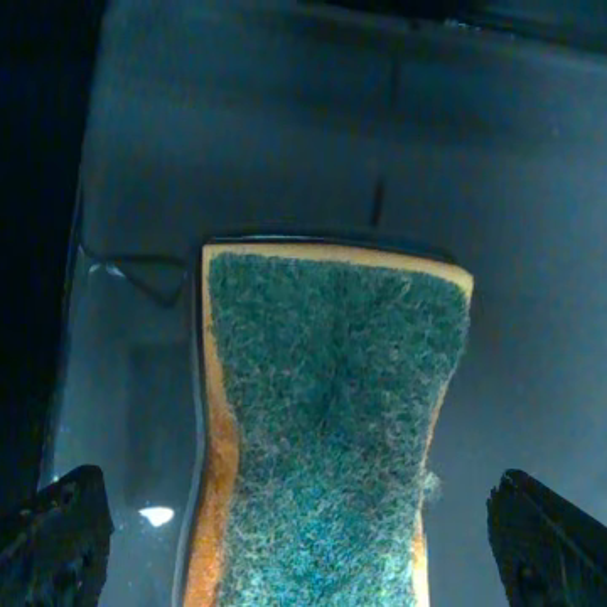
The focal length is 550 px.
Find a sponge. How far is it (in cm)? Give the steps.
Location: (336, 321)
Edges: (208, 423), (430, 434)
Size in the image = √((430 − 208)² + (434 − 423)²) = 222 px
Real size ≈ 4.4 cm
Distance = focal length × real size / size in the image = 550 × 4.4 / 222 = 10.9 cm
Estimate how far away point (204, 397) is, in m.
0.118
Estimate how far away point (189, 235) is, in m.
0.128
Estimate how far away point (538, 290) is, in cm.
13.5
